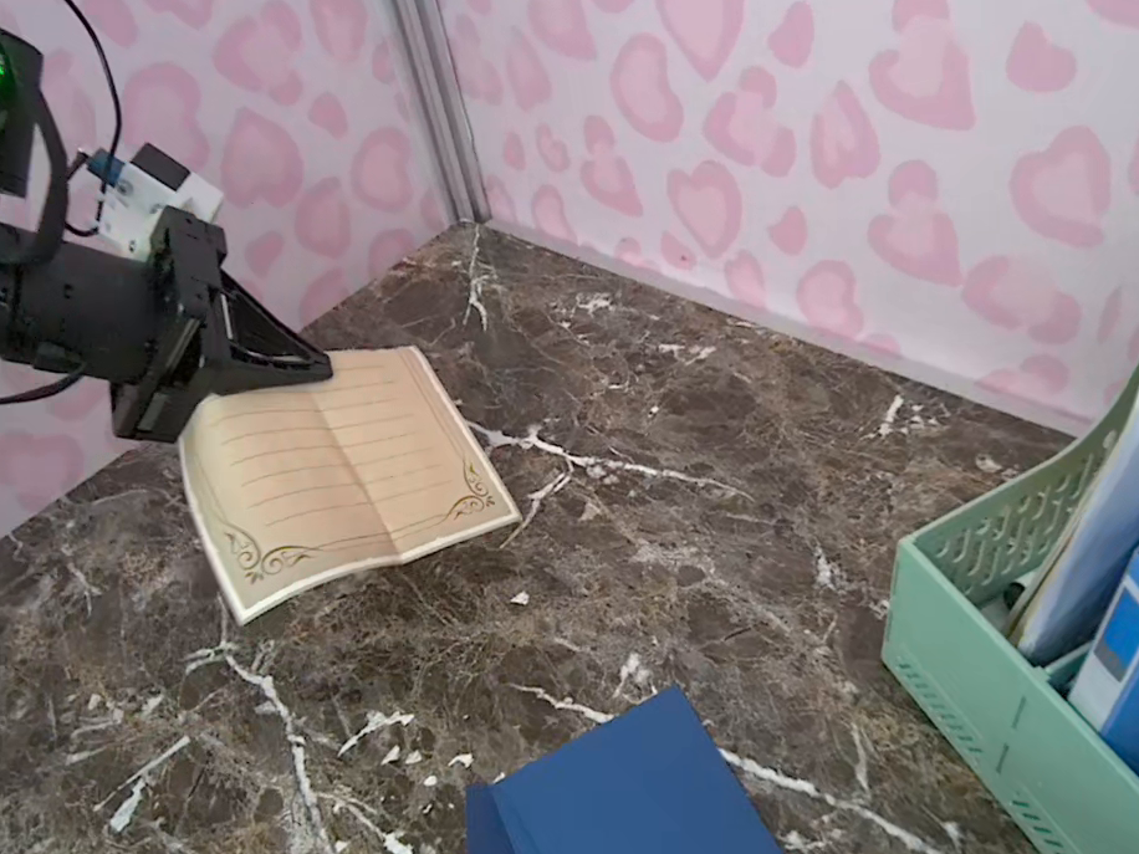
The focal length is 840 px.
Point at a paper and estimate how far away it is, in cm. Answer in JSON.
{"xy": [338, 476], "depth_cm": 43.6}
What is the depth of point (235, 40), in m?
0.65
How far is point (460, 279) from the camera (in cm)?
74.9
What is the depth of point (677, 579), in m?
0.50
